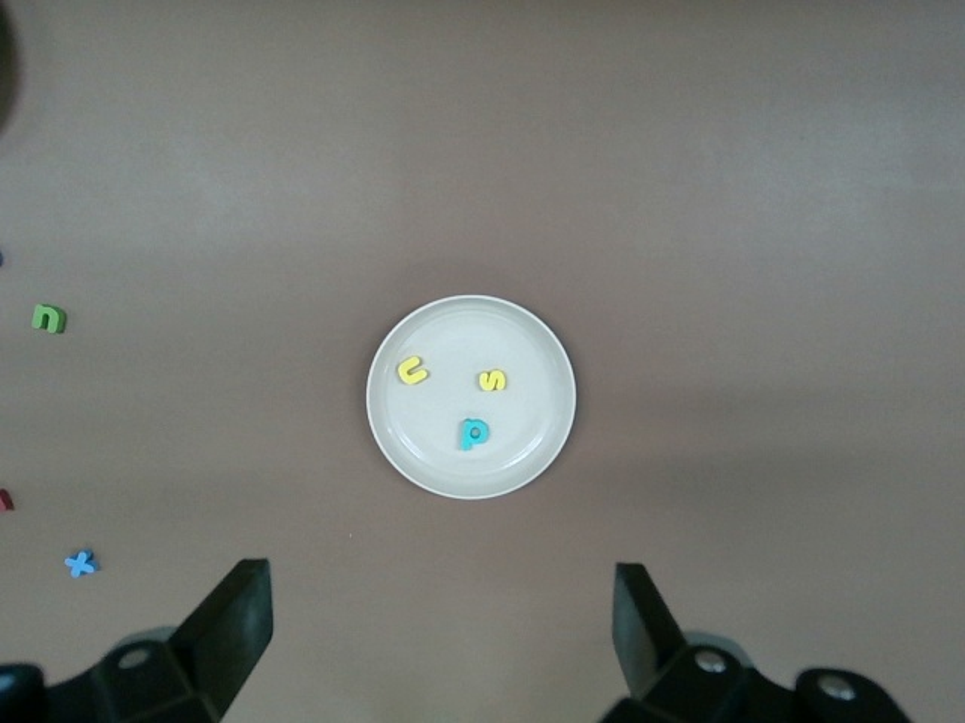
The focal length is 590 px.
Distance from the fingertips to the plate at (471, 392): 40.6 cm.
